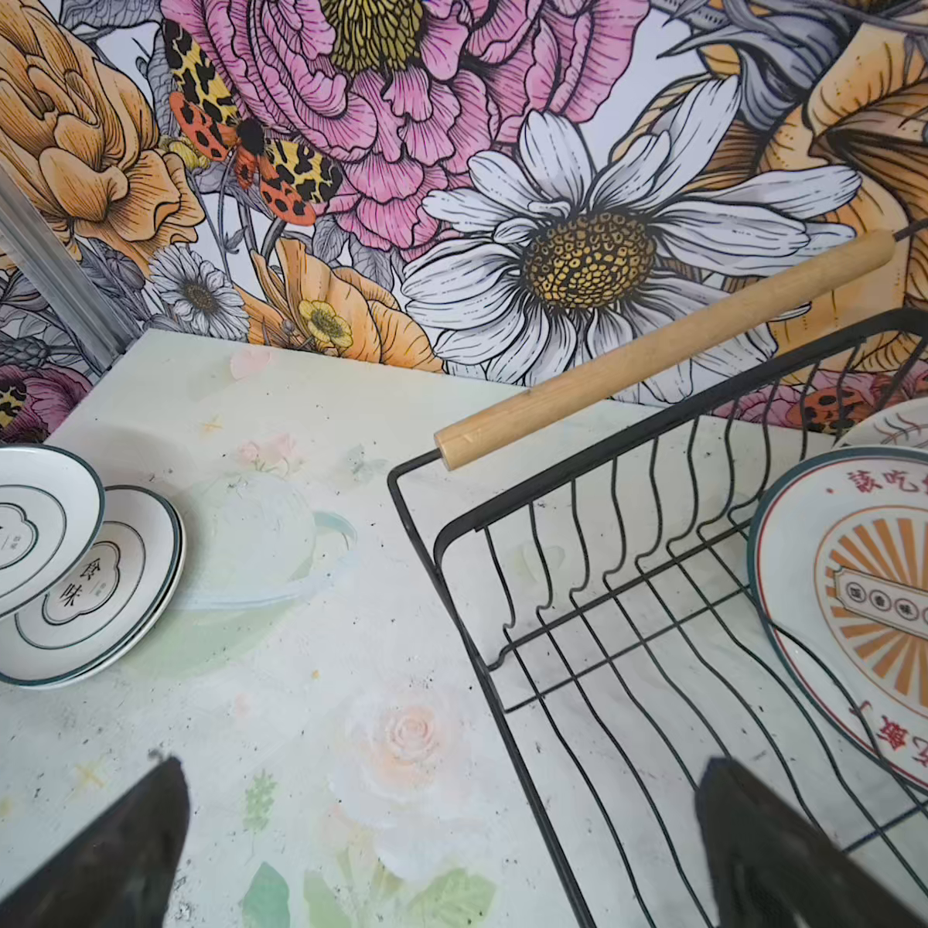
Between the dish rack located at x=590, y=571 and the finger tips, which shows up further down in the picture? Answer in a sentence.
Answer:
The finger tips are further down in the picture.
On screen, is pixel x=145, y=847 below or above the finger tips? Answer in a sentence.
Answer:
Pixel x=145, y=847 appears below the finger tips in the frame.
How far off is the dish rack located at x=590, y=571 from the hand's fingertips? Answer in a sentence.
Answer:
That's about 13.0 inches.
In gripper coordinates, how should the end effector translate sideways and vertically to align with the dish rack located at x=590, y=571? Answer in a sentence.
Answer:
Move 4.6 inches to the right and 5.8 inches down.
